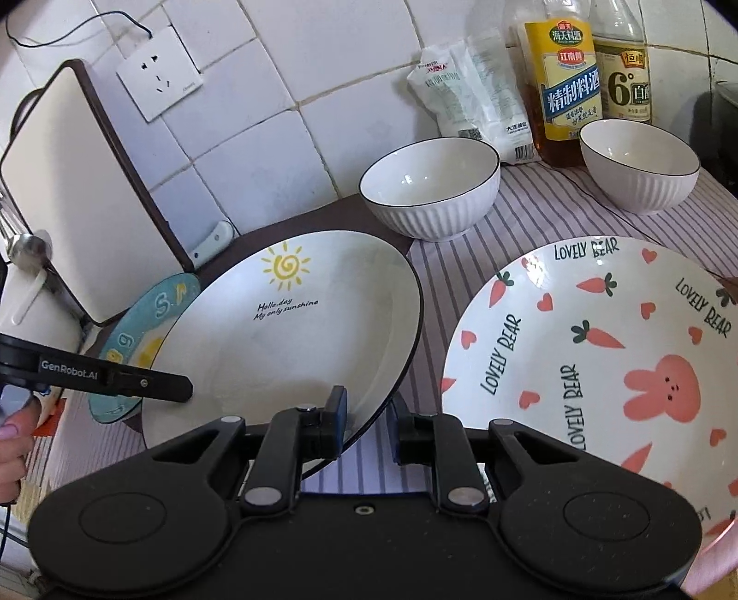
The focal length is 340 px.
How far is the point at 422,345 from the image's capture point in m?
0.219

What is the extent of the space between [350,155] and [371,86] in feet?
0.282

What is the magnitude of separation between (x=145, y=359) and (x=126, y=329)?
0.073 meters

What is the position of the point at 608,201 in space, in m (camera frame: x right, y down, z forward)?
(0.221, -0.108, 0.236)

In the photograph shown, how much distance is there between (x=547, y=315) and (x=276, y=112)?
33.1 centimetres

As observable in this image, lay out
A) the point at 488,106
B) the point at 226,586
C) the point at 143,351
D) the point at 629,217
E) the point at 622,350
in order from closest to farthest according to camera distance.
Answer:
the point at 226,586
the point at 622,350
the point at 629,217
the point at 488,106
the point at 143,351

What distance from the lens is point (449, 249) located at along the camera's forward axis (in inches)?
10.50

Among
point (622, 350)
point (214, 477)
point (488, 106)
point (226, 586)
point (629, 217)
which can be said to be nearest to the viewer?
point (226, 586)

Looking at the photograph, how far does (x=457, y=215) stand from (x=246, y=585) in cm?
23.6

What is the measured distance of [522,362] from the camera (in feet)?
0.583

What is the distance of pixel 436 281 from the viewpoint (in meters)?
0.250

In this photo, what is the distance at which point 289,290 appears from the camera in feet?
0.743

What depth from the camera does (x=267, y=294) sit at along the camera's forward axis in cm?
23.1

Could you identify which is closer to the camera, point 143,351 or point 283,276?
point 283,276

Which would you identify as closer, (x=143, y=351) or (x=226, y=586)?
(x=226, y=586)

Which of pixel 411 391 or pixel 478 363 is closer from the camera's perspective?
pixel 478 363

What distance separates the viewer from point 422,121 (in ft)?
1.061

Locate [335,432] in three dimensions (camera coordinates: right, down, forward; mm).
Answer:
(-9, 32, 95)

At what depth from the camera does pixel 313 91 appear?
29.8cm

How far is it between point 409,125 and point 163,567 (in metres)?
0.394

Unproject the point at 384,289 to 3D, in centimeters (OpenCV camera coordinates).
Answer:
(1.1, -1.7, 18.2)

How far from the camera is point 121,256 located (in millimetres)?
372

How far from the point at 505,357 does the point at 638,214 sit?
196mm
